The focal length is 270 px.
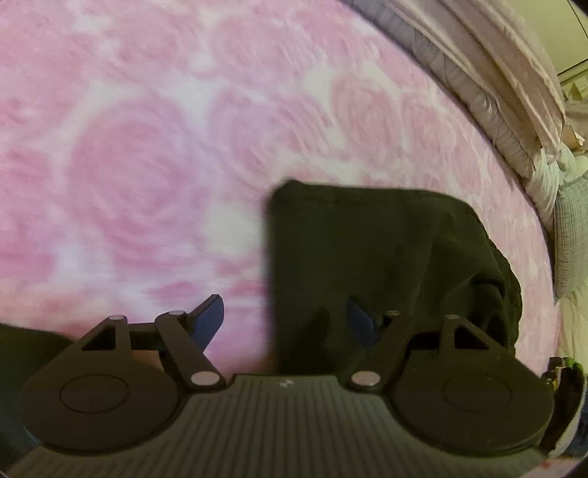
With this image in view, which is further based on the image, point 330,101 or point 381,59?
point 381,59

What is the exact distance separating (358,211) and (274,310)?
0.11 meters

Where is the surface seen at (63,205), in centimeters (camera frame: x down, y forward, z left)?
(-2.0, 14.2, 15.2)

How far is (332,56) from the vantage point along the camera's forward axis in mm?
292

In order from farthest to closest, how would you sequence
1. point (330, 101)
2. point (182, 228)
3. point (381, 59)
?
point (381, 59) → point (330, 101) → point (182, 228)

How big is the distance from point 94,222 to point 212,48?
0.655 ft

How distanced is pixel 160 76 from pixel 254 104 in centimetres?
9.1

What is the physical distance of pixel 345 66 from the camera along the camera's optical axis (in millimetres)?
298

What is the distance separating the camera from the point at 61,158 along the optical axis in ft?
0.48

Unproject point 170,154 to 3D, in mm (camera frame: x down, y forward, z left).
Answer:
(-59, 186, 86)

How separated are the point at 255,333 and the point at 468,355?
14.9cm

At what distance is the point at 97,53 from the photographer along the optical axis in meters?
0.17

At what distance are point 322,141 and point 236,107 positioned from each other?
0.290ft

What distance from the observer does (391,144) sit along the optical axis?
0.983ft

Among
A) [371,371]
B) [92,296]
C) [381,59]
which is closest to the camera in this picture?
[371,371]

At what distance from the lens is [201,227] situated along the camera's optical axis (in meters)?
0.19

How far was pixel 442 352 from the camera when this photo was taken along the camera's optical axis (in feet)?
0.21

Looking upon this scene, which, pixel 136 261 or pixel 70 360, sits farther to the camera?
pixel 136 261

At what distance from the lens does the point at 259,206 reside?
0.21 meters

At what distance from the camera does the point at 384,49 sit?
0.35 m

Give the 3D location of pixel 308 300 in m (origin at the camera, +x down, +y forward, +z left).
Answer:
(0.049, 0.199, -0.017)

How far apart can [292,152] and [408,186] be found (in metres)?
0.15

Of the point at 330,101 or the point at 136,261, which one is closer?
the point at 136,261
